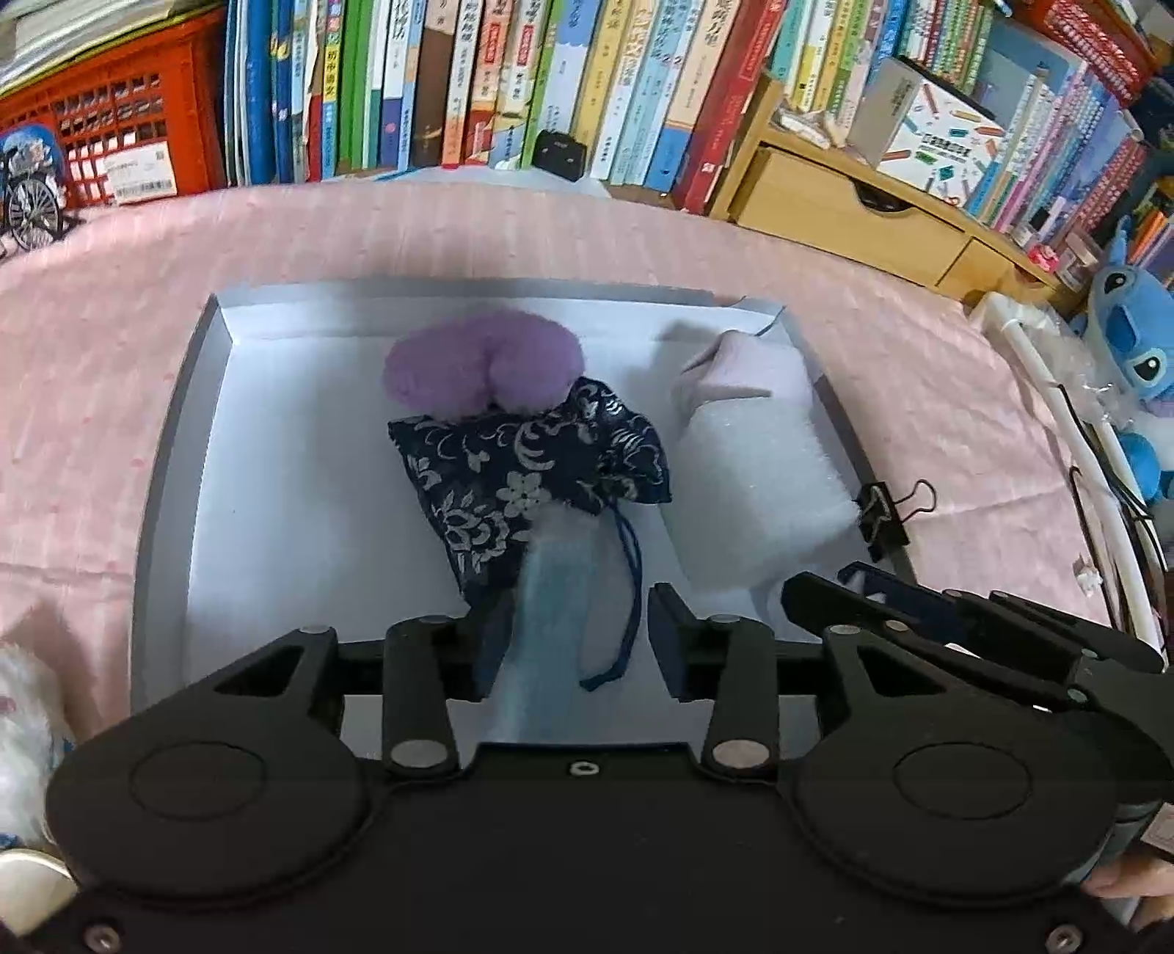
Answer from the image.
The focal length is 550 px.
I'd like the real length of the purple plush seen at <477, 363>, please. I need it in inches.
About 3.1 in.
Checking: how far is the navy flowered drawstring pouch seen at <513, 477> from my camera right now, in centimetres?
About 18.6 cm.
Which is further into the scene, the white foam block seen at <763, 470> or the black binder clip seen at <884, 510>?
The black binder clip.
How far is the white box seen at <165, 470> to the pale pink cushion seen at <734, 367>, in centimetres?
About 22.4 cm.
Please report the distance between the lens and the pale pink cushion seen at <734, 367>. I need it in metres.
About 0.214 m.
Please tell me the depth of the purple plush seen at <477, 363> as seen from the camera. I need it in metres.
About 0.200 m.
